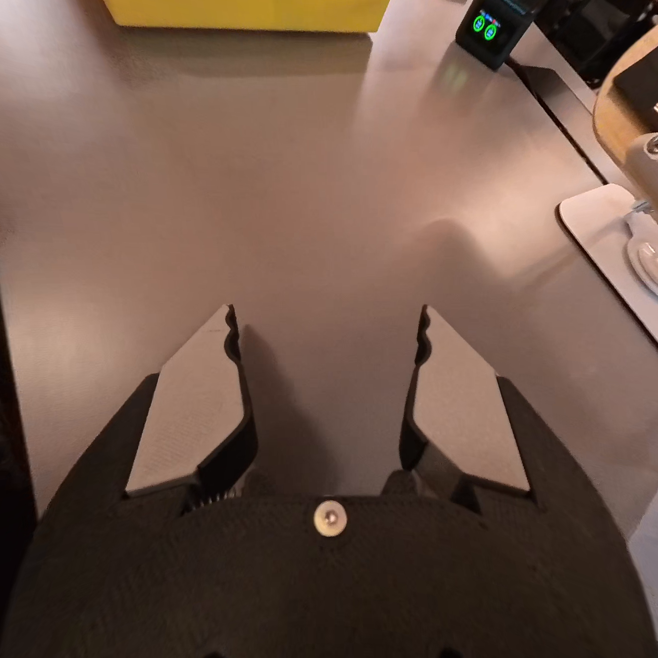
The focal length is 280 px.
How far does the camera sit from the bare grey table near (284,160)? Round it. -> 0.22 m or so.
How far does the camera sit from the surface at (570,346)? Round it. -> 0.23 m or so.
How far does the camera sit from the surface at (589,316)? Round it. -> 0.25 m or so.
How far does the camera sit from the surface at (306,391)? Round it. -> 0.16 m or so.
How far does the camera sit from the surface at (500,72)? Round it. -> 0.38 m or so.
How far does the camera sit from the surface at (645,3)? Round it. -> 1.21 m or so.
